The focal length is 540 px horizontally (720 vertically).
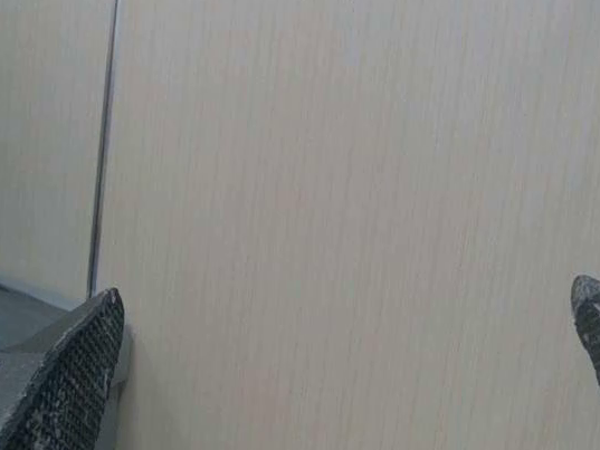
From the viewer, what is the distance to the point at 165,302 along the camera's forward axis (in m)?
1.175

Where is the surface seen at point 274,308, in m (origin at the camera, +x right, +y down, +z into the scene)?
(-0.053, 0.129, 1.096)

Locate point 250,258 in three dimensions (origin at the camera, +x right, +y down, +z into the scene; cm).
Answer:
(-10.0, 5.4, 111.0)

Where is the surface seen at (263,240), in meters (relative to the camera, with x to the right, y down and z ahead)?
(-0.075, 0.027, 1.101)

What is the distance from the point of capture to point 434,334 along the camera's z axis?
3.276 ft

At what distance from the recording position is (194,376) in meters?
1.157

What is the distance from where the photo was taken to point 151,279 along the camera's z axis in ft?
3.885

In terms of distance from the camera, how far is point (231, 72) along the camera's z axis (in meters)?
1.113

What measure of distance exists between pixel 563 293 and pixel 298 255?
1.577ft

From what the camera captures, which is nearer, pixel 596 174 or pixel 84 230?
pixel 596 174

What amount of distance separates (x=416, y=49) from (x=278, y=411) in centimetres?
58.7

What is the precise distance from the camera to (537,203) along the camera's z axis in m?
0.941

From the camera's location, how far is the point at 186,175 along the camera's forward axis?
1.152 m

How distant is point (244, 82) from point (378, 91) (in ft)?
0.881

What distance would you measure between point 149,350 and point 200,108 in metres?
0.408

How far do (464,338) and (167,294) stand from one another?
617mm

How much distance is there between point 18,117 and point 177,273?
48.3 cm

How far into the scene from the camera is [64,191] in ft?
4.096

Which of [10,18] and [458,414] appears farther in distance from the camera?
[10,18]

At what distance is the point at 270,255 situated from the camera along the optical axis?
1.097 meters
